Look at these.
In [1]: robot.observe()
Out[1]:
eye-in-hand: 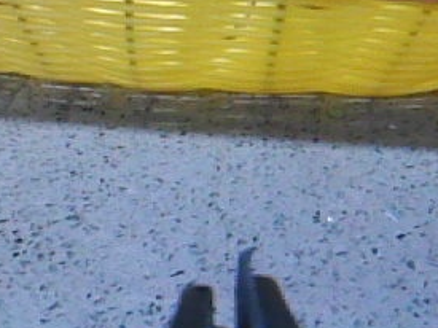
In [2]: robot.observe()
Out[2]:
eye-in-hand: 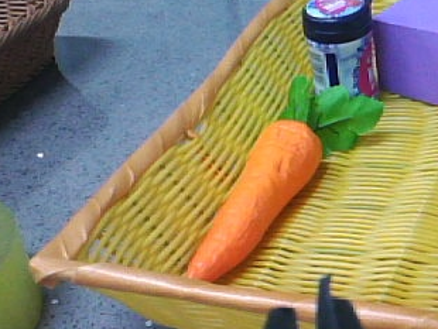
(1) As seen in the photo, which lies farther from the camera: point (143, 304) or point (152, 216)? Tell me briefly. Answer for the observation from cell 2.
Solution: Probably point (152, 216).
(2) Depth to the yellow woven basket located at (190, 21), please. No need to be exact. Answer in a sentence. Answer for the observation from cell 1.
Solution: It's roughly 10 in from the lens.
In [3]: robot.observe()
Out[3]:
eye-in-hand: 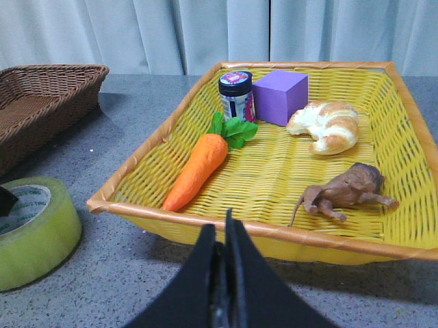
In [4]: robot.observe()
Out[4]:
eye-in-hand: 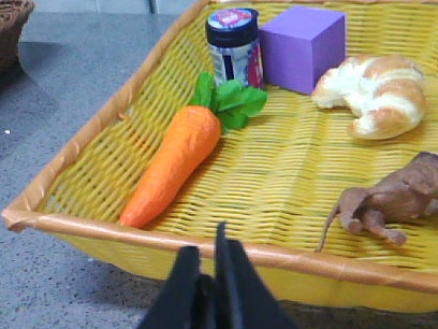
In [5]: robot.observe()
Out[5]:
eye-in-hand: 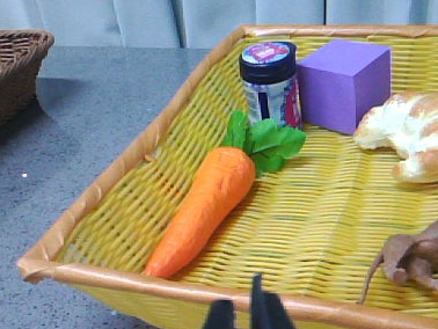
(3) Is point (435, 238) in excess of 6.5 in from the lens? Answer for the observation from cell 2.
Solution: Yes
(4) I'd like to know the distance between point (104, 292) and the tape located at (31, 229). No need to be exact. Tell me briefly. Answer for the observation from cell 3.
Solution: Just about 3 in.
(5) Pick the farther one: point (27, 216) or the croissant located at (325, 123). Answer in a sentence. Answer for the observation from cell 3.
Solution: I think the croissant located at (325, 123).
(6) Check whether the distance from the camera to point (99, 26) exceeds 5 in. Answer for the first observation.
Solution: Yes
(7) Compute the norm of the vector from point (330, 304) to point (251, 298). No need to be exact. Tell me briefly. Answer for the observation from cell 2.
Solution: 6 in or so.
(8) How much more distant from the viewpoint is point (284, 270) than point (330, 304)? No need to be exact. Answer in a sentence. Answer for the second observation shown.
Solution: Point (284, 270) is 10 in farther back.
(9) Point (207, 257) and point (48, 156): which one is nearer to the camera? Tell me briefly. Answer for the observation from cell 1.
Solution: Point (207, 257), I think.
